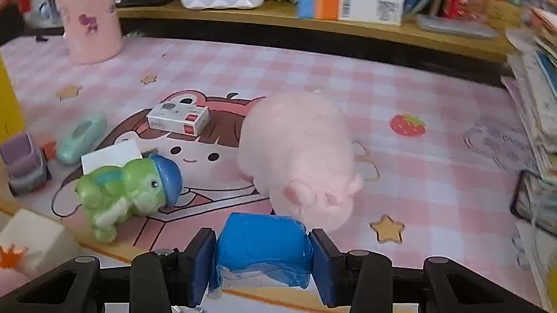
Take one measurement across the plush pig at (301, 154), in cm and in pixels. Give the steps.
True size ≈ 10.0 cm
Edges: (256, 102), (352, 212)
Size in the image = √((352 - 256)² + (212 - 102)²) = 146 px
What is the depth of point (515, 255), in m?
0.214
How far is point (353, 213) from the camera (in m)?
0.259
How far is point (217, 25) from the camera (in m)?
0.540
